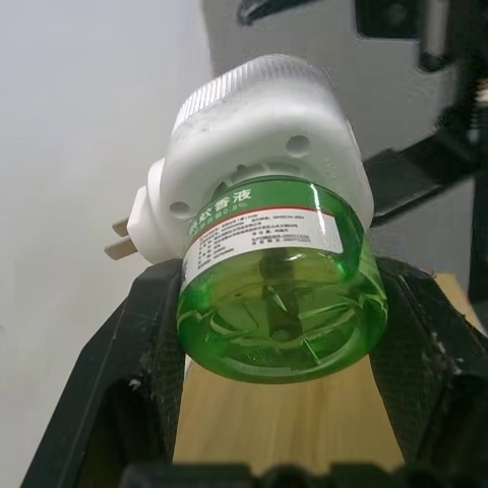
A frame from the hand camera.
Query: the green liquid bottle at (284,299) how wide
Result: about 3.6 cm
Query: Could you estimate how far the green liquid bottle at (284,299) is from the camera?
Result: about 7.0 cm
